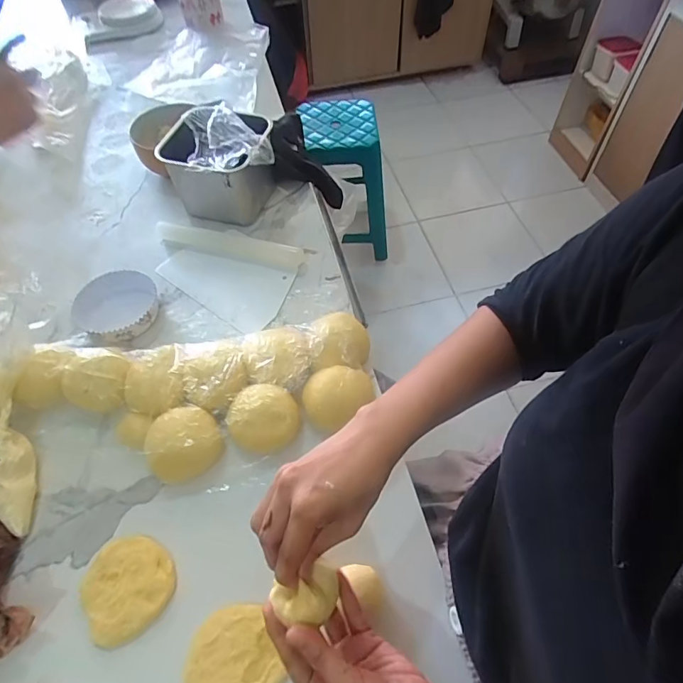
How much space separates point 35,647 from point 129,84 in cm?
93.1

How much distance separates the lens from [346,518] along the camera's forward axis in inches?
12.23

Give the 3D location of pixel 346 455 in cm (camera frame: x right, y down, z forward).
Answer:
(0.3, 7.8, 31.4)

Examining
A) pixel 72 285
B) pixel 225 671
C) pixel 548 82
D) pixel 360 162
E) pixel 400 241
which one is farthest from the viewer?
pixel 548 82

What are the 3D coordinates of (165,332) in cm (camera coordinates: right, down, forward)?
(-22.3, -1.1, 58.0)

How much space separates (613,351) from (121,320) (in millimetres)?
576

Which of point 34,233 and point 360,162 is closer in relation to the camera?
point 34,233

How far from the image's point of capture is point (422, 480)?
57.6 centimetres

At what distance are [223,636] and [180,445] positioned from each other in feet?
0.570

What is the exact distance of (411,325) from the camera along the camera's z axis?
1567mm

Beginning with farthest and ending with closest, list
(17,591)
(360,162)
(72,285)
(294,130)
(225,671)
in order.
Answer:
(360,162), (294,130), (72,285), (17,591), (225,671)

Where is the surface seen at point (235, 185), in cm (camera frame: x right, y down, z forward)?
(-14.2, -20.8, 61.0)

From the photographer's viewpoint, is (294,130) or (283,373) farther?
(294,130)

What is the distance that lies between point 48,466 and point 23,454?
1.13 inches

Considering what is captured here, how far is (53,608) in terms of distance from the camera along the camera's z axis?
1.366ft

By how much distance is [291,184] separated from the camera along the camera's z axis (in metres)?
0.723

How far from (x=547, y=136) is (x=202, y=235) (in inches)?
76.12

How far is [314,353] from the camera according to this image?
0.499 metres

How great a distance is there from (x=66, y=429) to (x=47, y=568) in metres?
0.142

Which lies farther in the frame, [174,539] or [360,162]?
[360,162]

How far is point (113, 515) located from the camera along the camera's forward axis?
46.1 centimetres

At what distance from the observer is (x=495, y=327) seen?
0.389 meters

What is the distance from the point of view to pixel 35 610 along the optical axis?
416mm
